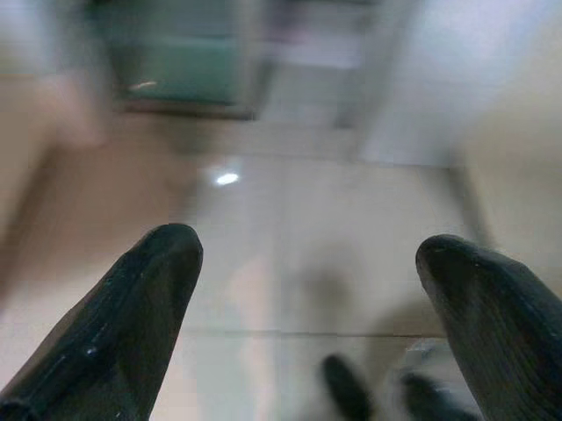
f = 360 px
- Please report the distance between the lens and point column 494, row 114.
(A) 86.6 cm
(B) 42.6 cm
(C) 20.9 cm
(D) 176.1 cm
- A
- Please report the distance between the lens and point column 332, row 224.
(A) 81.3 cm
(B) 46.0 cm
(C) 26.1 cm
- A
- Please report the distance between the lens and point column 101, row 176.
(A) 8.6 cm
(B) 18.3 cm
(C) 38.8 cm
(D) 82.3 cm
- D
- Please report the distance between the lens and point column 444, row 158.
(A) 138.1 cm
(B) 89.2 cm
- B
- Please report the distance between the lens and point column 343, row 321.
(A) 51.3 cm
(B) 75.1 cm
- B
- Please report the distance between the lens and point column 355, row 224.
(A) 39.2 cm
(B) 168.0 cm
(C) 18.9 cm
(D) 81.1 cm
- D
